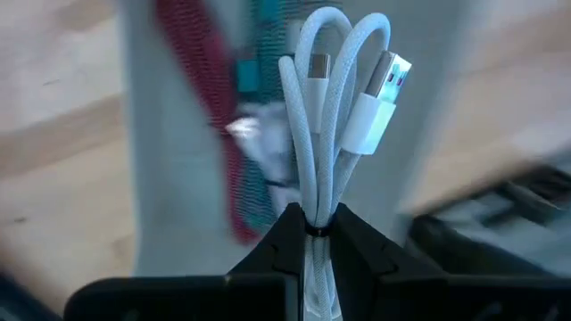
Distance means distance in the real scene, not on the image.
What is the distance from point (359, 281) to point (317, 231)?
2.4 cm

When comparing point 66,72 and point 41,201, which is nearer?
point 66,72

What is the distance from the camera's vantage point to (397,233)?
291 millimetres

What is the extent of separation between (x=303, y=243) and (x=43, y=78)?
0.182m

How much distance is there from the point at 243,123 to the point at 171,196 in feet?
0.271

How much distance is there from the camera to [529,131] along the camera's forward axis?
28.0 centimetres

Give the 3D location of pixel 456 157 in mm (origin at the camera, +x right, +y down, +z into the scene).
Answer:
(159, -6, 272)

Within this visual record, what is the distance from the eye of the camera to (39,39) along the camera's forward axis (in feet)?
0.510

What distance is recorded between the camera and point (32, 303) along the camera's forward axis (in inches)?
8.85

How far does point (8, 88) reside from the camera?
0.530 ft

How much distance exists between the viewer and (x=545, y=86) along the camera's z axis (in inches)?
10.18

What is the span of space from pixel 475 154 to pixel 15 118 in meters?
0.359

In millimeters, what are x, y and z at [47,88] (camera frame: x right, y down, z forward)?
(-140, -44, 166)

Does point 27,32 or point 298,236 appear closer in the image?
point 298,236

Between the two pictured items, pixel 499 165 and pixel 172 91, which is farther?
pixel 499 165

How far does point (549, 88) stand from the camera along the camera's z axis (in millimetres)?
261

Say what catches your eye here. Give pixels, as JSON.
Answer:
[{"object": "folded white USB cable", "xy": [326, 116]}]

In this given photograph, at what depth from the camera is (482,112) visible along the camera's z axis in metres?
0.255
